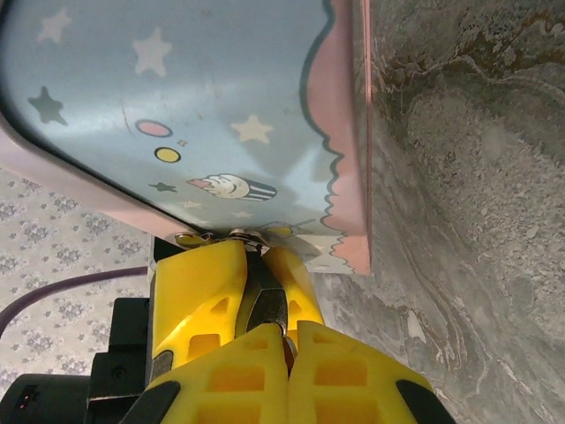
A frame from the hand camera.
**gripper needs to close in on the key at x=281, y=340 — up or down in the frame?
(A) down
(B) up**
B

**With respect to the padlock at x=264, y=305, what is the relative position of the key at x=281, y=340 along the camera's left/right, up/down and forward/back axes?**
Right: 0.005 meters, down: 0.003 meters, back: 0.018 meters

